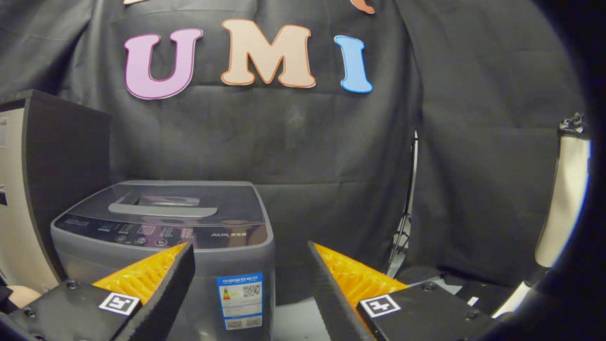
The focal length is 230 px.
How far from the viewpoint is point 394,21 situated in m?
0.858

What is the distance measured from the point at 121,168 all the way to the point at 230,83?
527 millimetres

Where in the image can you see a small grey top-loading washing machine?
[199, 299]

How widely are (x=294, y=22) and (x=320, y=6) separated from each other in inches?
7.78

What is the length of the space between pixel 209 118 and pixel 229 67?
0.222 metres

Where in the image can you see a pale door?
[14, 190]

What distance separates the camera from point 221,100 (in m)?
0.704

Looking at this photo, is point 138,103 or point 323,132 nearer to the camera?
point 138,103

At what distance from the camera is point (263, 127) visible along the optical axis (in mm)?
766

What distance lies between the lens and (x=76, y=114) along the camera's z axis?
0.924 feet

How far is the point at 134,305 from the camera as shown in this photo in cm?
5.8

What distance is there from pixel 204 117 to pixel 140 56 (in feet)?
1.236

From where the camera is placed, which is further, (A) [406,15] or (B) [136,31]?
(A) [406,15]

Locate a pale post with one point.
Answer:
(566,204)

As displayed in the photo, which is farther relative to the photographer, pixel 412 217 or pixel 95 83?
pixel 412 217

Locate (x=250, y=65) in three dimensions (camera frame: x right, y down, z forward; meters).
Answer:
(-0.171, -0.423, 0.718)

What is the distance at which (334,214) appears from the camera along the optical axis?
904 millimetres

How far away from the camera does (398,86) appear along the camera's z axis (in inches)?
35.51

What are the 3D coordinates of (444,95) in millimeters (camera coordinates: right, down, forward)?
(635, -345, 815)

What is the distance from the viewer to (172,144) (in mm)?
671
